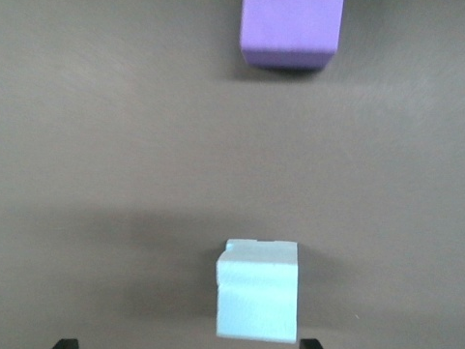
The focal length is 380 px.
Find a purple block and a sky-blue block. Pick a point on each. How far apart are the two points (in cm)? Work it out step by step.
Purple block: at (291, 25), depth ~ 24.4 cm
Sky-blue block: at (256, 271), depth ~ 25.5 cm
Gap across the image ~ 16.4 cm
Depth gap = 25.5 - 24.4 = 1.1 cm
Total distance = sqrt(gap across the image**2 + depth gap**2) = sqrt(16.4**2 + 1.1**2) = 16.4 cm
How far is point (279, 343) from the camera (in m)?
0.35
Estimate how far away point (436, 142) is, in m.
0.29
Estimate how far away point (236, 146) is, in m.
0.32
